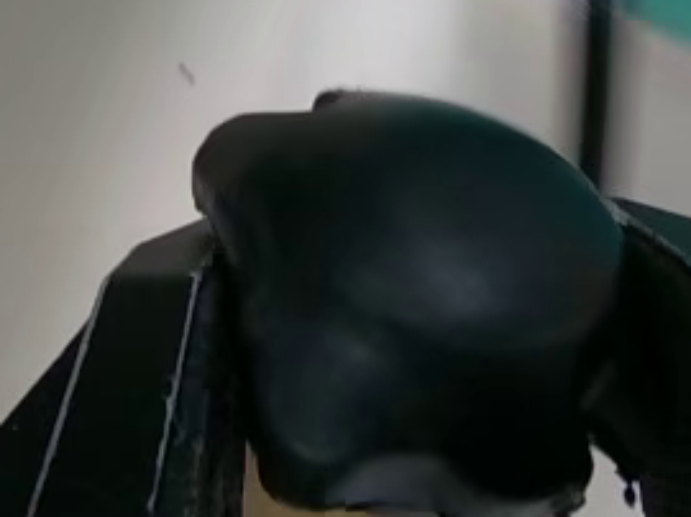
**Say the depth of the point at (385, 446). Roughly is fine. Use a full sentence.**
The distance between the lens and the point at (385, 446) is 78 millimeters.

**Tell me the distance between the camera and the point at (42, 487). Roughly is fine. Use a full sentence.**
The z-distance from the camera to the point at (42, 487) is 63 millimeters.

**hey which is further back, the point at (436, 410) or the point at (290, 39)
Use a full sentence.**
Of the point at (436, 410) and the point at (290, 39), the one with the larger depth is the point at (290, 39).

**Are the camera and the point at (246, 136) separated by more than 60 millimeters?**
Yes.

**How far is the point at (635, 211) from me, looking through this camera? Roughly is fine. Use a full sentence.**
Relative to the camera, the point at (635, 211) sits at a depth of 90 millimeters.

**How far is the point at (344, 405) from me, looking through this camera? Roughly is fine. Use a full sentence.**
Relative to the camera, the point at (344, 405) sits at a depth of 77 millimeters.

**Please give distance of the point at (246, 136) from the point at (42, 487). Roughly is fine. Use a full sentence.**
The distance from the point at (246, 136) to the point at (42, 487) is 36 millimeters.

